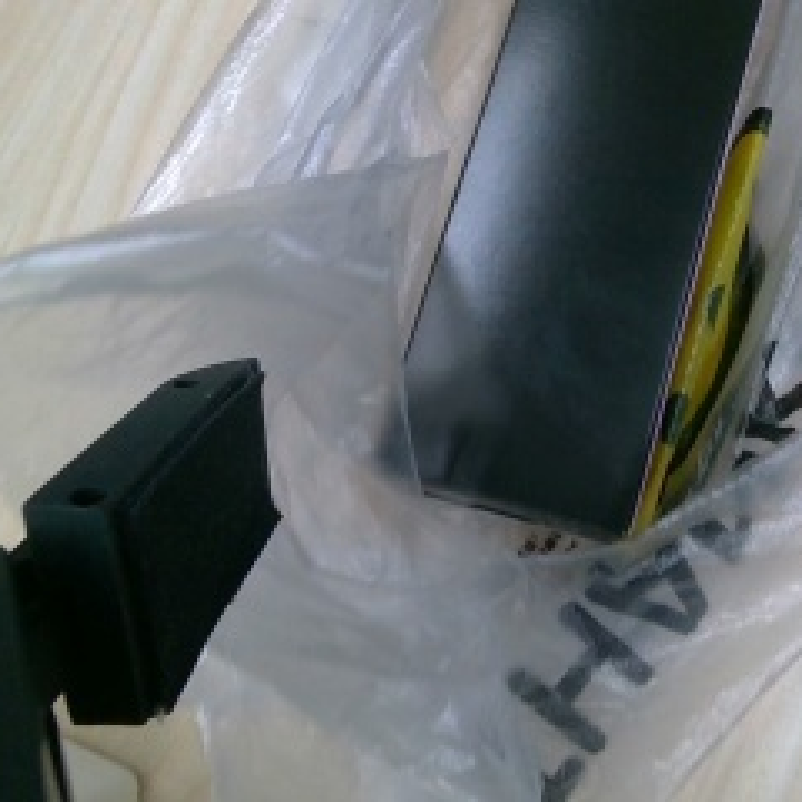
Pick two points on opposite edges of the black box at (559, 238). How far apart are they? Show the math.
Actual size ≈ 5.3 cm
Opposite edges: (451, 210), (694, 274)
Apparent size = √((694 - 451)² + (274 - 210)²) = 251 px
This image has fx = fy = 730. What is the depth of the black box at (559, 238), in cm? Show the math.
Depth = focal length × actual size / apparent size = 730 × 5.3 / 251 = 15.4 cm
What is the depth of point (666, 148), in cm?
15.3
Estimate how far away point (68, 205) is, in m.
0.23
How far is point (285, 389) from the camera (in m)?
0.20
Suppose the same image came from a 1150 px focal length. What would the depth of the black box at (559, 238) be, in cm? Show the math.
Depth = focal length × actual size / apparent size = 1150 × 5.3 / 251 = 24.3 cm
